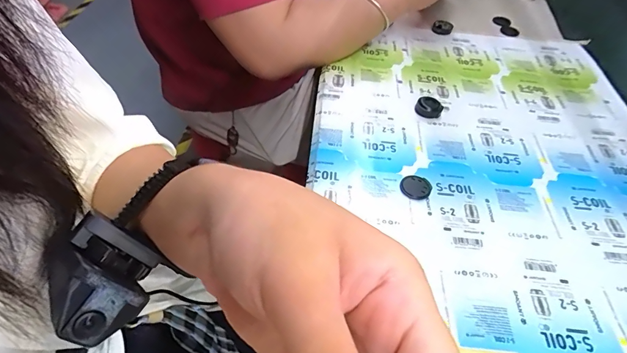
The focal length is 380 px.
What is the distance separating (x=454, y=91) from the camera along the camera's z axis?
0.485m

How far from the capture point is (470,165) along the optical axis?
40.1 cm

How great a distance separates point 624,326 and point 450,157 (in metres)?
0.202

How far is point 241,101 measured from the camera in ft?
2.177

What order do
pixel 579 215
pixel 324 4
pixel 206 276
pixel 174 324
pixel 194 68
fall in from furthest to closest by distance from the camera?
pixel 194 68
pixel 324 4
pixel 579 215
pixel 174 324
pixel 206 276

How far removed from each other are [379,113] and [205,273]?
0.347 metres

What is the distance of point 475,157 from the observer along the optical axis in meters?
0.409

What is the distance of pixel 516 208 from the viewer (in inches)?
14.36

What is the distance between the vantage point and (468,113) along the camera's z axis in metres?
0.459

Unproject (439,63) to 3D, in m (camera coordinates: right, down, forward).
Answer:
(0.176, -0.158, 0.526)

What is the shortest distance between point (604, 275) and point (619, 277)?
12 millimetres

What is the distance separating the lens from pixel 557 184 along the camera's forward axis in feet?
1.267

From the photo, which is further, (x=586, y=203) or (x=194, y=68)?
(x=194, y=68)

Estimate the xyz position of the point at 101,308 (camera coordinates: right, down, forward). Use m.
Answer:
(-0.084, 0.053, 0.149)

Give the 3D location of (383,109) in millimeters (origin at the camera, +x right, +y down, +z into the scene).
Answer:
(84, -81, 453)

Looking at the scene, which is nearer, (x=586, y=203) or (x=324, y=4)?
(x=586, y=203)

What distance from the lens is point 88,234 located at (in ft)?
0.524

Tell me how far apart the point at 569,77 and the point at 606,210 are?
0.770 feet

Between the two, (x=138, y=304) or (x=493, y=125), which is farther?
(x=493, y=125)

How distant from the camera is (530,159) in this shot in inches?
16.22

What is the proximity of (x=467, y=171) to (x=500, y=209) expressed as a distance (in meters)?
0.053

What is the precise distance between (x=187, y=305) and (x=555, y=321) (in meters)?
0.312

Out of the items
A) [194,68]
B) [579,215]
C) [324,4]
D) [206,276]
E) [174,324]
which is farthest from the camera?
[194,68]
